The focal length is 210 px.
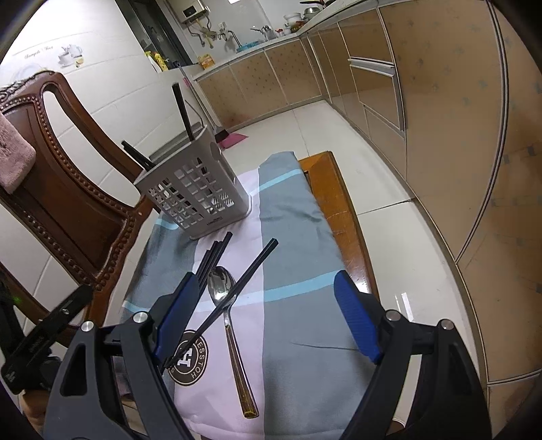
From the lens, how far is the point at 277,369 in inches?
6.40

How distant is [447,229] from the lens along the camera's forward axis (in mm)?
463

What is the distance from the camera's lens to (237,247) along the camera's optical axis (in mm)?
309

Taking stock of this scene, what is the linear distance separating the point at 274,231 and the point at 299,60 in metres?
2.051

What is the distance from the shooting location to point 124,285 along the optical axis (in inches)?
13.91

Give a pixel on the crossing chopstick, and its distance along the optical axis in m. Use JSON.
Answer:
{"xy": [237, 291], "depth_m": 0.251}

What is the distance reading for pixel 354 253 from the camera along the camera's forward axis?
225mm

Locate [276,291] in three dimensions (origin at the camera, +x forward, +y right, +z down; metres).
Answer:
(0.228, 0.010, 0.081)

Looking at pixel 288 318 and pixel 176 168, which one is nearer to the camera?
pixel 288 318

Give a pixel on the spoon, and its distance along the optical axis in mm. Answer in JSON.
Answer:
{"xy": [230, 325], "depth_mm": 222}

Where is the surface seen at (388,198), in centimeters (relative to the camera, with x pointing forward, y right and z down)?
(76.8, 50.2, -9.1)

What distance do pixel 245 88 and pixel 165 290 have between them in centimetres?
209.9

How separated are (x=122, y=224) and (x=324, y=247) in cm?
37.9

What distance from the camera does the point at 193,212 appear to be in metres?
0.338

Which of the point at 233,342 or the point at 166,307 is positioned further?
the point at 233,342

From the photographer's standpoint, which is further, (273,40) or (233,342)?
(273,40)

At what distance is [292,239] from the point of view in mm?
269

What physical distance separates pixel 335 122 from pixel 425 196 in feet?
3.518

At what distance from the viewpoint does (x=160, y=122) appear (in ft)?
3.687
